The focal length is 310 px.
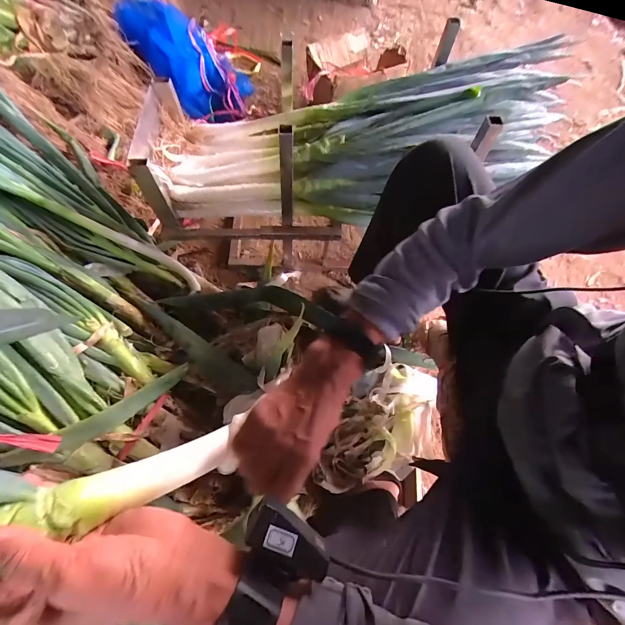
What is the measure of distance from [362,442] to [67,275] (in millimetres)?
719

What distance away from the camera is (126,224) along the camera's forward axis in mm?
789

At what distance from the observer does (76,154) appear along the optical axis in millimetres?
849

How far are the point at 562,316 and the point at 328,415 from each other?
12.57 inches

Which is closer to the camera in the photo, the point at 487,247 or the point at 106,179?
the point at 487,247

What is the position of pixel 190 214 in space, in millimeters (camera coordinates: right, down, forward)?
(-287, -230, 738)

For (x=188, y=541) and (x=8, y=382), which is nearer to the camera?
(x=188, y=541)

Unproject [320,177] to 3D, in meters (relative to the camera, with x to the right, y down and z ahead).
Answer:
(0.018, -0.297, 0.692)

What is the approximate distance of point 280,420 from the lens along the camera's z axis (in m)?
0.318

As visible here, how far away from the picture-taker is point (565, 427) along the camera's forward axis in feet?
1.118

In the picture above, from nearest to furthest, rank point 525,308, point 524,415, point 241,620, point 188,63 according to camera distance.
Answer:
point 241,620 → point 524,415 → point 525,308 → point 188,63

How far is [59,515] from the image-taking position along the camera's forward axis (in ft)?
0.747

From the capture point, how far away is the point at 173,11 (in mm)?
1060

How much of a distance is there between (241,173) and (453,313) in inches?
20.90

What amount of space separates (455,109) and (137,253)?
75.7cm

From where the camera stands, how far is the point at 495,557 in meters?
0.361

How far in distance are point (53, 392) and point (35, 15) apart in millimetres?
1098

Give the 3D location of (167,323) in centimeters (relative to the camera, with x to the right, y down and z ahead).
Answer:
(-32.6, 2.4, 70.7)

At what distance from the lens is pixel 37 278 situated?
58.1 centimetres

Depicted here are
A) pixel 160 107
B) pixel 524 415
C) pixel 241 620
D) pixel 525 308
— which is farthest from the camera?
pixel 160 107

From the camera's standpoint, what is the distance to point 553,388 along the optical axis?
356 millimetres

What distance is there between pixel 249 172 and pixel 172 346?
433 millimetres

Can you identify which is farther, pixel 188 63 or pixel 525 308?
pixel 188 63
